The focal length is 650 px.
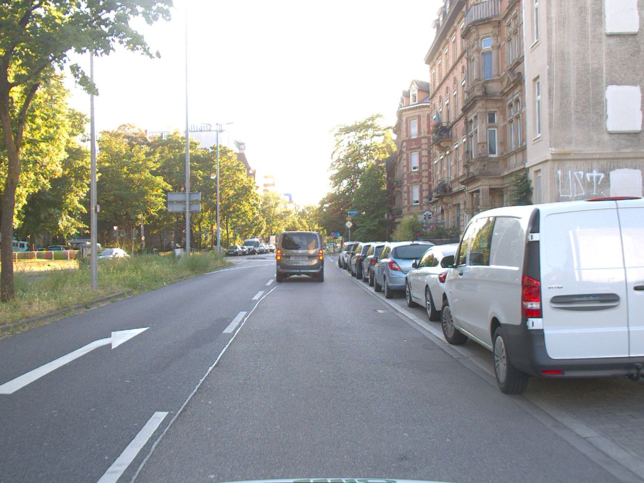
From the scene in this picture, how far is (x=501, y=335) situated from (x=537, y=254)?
1.27 meters

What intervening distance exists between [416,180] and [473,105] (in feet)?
126

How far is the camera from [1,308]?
12393 millimetres

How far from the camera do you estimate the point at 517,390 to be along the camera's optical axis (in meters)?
6.74

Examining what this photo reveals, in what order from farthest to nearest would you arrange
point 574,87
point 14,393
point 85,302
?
1. point 574,87
2. point 85,302
3. point 14,393

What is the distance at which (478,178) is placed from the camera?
1296 inches

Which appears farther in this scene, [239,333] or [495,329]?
[239,333]

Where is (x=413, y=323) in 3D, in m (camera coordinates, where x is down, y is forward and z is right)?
(1.50, 12.49, 1.75)

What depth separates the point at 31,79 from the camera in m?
12.5

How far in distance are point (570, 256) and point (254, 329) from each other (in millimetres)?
6563

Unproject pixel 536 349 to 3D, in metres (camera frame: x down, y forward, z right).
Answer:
(0.93, 5.90, 1.94)

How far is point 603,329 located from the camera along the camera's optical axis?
5894mm

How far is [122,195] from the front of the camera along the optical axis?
60.8 m

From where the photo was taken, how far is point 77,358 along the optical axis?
8.37 meters

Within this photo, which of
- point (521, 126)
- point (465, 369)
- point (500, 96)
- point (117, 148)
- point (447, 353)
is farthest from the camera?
point (117, 148)

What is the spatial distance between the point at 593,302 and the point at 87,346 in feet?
22.3

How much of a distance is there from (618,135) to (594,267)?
2264cm

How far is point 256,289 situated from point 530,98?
15013 mm

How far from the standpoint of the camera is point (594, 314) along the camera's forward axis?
17.8 ft

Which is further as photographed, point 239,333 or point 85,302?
point 85,302

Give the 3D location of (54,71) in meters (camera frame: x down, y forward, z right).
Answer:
(-3.38, 13.45, -5.58)

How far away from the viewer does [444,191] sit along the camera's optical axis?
4611 cm

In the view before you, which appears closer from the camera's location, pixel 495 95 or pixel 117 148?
pixel 495 95
